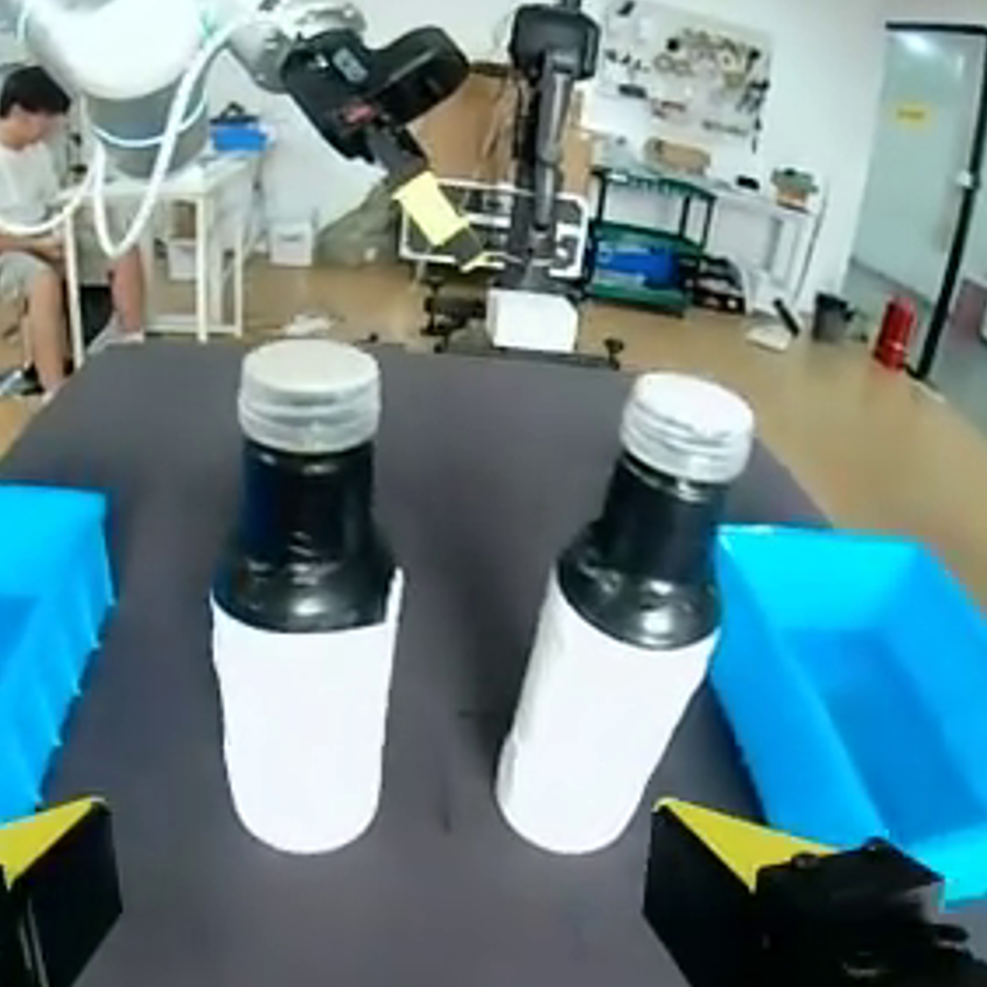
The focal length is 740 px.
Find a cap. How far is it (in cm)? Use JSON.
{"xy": [302, 386], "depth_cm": 19.1}
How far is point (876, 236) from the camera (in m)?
3.84
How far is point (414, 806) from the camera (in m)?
0.31
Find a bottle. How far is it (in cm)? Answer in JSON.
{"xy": [631, 614], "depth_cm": 23.1}
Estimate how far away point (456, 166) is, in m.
3.66
